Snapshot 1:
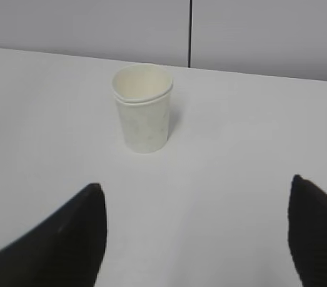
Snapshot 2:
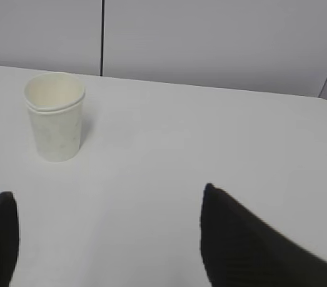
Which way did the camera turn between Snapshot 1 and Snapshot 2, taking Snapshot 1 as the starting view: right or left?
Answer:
right
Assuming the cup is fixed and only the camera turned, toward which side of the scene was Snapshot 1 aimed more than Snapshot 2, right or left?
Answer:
left
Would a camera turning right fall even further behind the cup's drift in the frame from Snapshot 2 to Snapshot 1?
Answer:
no
